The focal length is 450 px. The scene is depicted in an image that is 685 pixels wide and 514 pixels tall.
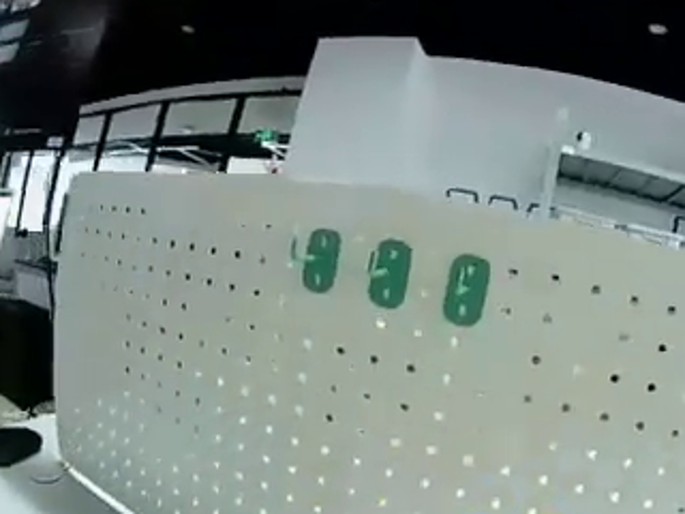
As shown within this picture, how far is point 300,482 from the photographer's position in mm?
318

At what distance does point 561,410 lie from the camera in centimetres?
24.5

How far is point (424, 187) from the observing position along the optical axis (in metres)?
2.776

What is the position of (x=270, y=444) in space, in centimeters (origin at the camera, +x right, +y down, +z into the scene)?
(-6.0, 14.4, 33.1)

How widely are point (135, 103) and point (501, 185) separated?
163.75 inches

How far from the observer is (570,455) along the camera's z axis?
0.238 m

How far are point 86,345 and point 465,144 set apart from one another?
2621mm

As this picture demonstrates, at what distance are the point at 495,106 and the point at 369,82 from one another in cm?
84.8

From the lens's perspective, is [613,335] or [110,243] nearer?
[613,335]

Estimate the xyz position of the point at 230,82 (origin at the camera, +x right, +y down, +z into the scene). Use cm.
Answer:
(-113.9, -174.2, 415.9)

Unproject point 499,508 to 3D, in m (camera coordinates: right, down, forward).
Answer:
(0.102, 0.166, 0.253)

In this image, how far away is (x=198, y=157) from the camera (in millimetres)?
4266

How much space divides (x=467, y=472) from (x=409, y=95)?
9.326 feet

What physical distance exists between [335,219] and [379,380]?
4.53 inches

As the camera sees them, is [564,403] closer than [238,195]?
Yes

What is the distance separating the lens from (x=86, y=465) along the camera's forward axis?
1.483 feet

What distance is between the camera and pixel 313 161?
2.972 m

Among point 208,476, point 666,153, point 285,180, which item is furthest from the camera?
point 666,153

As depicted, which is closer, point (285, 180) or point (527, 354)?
point (527, 354)

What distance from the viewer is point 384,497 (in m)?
0.289

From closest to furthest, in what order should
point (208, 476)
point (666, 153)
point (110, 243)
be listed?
point (208, 476)
point (110, 243)
point (666, 153)

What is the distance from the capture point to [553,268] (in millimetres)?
253

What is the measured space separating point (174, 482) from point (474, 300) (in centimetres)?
33.0
